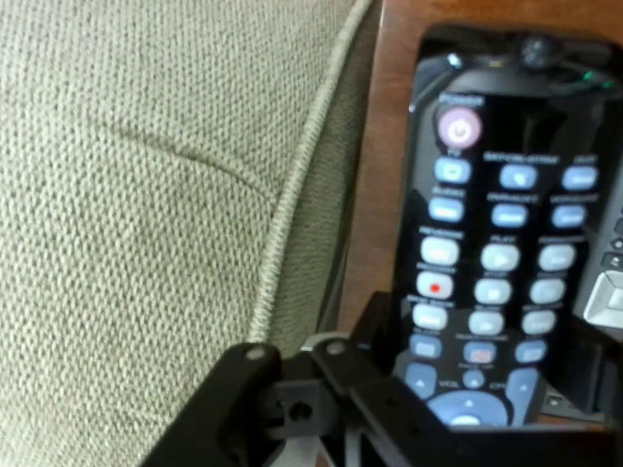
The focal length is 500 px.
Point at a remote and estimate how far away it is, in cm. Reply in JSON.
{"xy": [522, 107], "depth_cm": 10.8}
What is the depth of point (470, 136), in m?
0.111
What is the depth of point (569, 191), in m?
0.117
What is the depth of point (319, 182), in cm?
23.9
